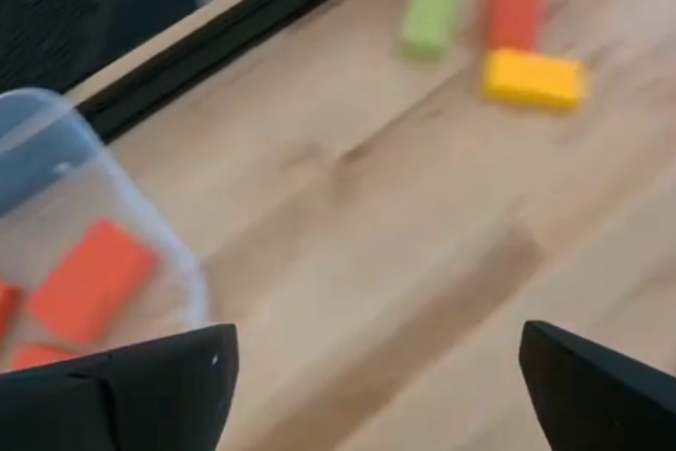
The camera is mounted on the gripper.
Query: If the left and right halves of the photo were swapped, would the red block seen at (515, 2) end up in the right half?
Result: no
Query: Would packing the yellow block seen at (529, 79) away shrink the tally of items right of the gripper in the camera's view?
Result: yes
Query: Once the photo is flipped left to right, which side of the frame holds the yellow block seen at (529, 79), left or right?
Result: left
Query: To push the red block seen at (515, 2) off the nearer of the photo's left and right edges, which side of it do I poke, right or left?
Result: left
